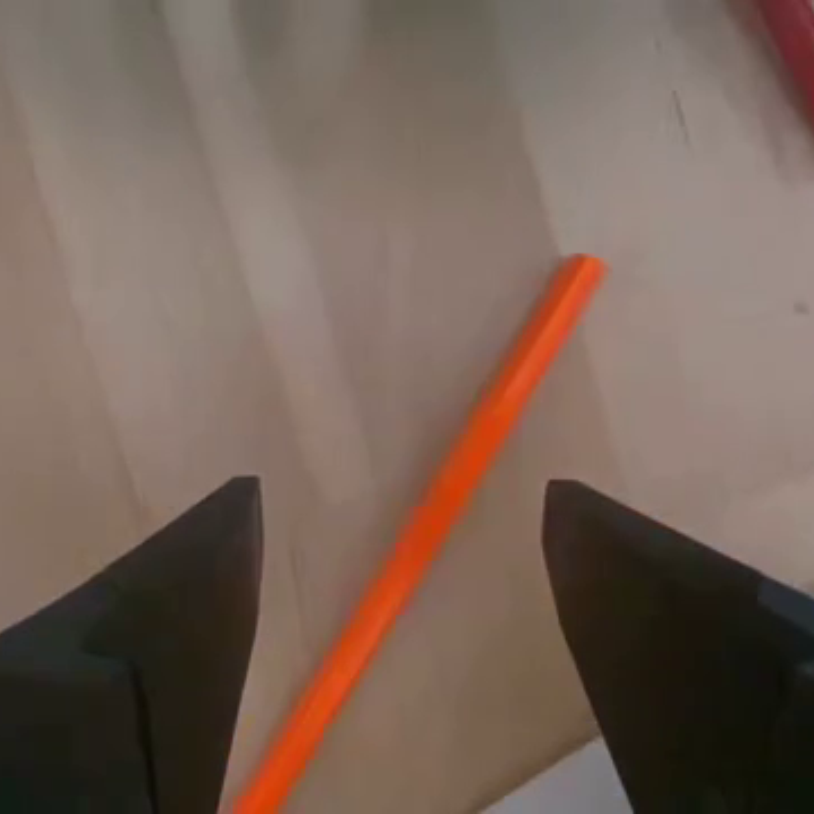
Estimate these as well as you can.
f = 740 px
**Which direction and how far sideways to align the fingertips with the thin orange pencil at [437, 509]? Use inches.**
I need to move sideways to line up with the thin orange pencil at [437, 509], and the move is 0.5 in to the right.

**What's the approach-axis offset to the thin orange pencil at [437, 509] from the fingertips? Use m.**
Along where the gripper points, the separation between its tips and the thin orange pencil at [437, 509] is 0.033 m.

